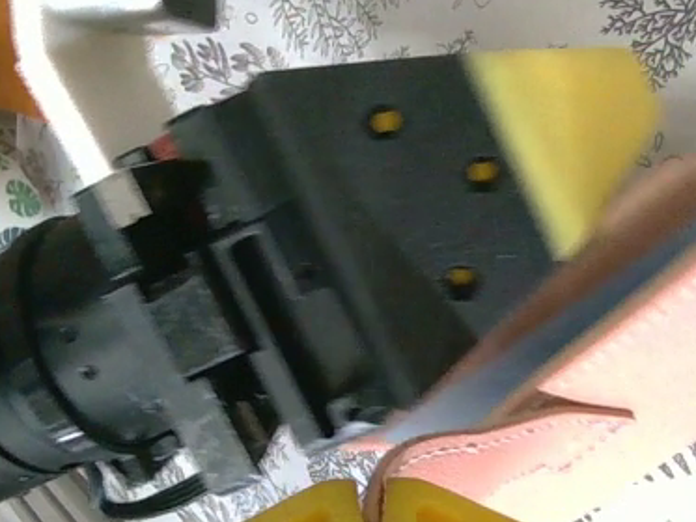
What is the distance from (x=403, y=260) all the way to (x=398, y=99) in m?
0.025

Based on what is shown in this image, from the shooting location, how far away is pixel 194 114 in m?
0.120

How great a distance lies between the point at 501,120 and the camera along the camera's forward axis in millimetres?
110

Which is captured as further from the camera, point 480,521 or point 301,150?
point 301,150

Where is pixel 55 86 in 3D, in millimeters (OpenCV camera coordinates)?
(-55, -33, 138)

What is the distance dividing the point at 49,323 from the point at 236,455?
0.179 feet

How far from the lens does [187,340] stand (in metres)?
0.123

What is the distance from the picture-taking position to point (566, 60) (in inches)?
4.53

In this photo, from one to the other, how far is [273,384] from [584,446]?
0.074 metres

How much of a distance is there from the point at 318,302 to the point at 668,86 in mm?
110

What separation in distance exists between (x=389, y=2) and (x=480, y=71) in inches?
5.66

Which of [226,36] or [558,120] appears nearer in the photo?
[558,120]

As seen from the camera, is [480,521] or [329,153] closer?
[480,521]

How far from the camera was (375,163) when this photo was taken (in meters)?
0.113

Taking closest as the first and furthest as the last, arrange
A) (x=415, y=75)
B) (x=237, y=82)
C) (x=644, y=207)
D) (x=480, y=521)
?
(x=480, y=521)
(x=415, y=75)
(x=644, y=207)
(x=237, y=82)

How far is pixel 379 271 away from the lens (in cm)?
11.5

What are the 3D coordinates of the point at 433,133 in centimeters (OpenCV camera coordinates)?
(1.3, -2.0, 11.1)

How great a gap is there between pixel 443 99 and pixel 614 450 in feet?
0.317

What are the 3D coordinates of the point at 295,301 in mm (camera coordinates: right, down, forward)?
(-9, 7, 126)

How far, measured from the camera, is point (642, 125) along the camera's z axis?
12.4 cm

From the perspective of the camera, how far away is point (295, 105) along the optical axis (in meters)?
0.112

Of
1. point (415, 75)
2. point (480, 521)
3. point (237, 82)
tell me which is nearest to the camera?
point (480, 521)

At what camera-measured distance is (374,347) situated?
0.119 metres
